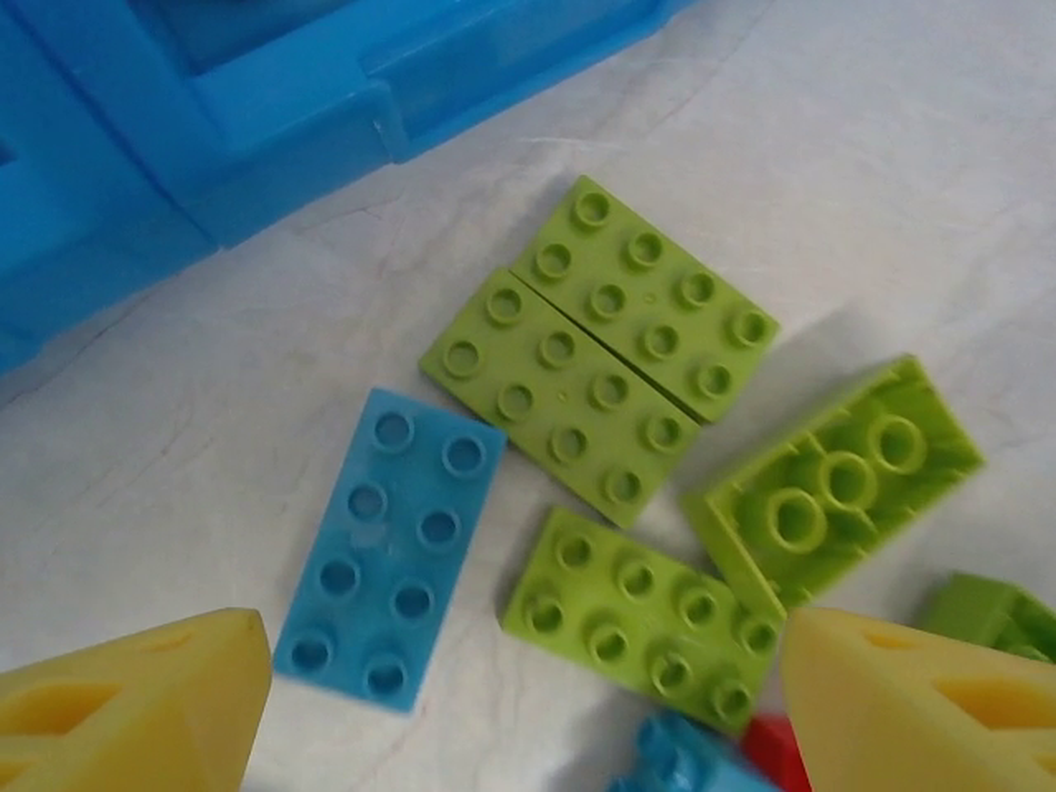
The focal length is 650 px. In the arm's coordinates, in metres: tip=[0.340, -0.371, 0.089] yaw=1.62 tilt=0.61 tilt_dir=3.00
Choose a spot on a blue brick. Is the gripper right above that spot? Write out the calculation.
Blue brick: pixel (372, 598)
Where the gripper would land: (486, 581)
Offset right in the picture ~ -0.026 m
Offset up in the picture ~ -0.001 m
Picture right, in the arm's axes = (cos(yaw), sin(yaw)) = (cos(1.62), sin(1.62)) = (-0.049, 0.999)
Picture up, in the arm's axes = (-sin(yaw), cos(yaw)) = (-0.999, -0.049)
Move = offset right * picture right + offset up * picture up = -0.026 * (-0.049, 0.999) + (-0.001) * (-0.999, -0.049) = (0.002, -0.026) m
Target = tip + move = (0.340, -0.371) + (0.002, -0.026) = (0.342, -0.397) m
Distance to move = sqrt(0.002**2 + (-0.026)**2) = 0.026 m
Lined up (within 0.02 m)? 0.026 >= 0.02, so no
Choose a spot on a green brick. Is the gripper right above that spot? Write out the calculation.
Green brick: pixel (614, 606)
Where the gripper would land: (486, 581)
Offset right in the picture ~ 0.029 m
Offset up in the picture ~ -0.005 m
Picture right, in the arm's axes = (cos(yaw), sin(yaw)) = (cos(1.62), sin(1.62)) = (-0.049, 0.999)
Picture up, in the arm's axes = (-sin(yaw), cos(yaw)) = (-0.999, -0.049)
Move = offset right * picture right + offset up * picture up = 0.029 * (-0.049, 0.999) + (-0.005) * (-0.999, -0.049) = (0.004, 0.029) m
Target = tip + move = (0.340, -0.371) + (0.004, 0.029) = (0.344, -0.342) m
Distance to move = sqrt(0.004**2 + 0.029**2) = 0.029 m
Lined up (within 0.02 m)? 0.029 >= 0.02, so no
